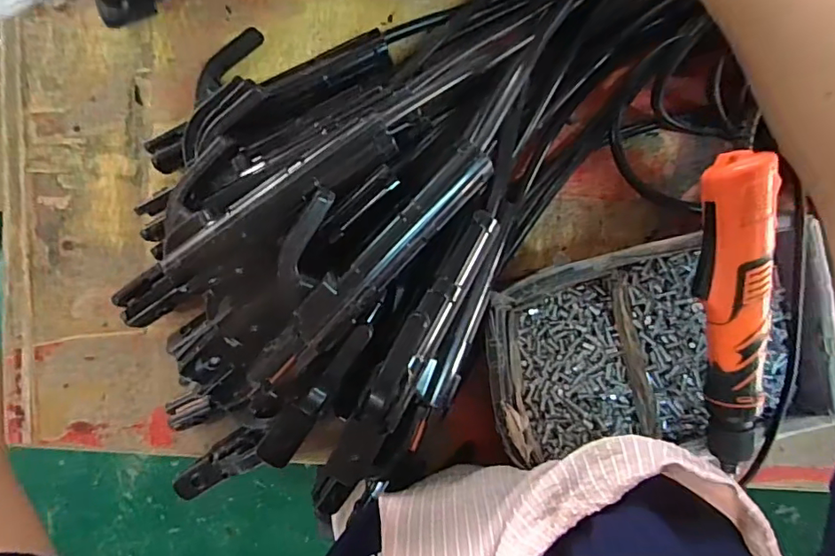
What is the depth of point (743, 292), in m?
0.359
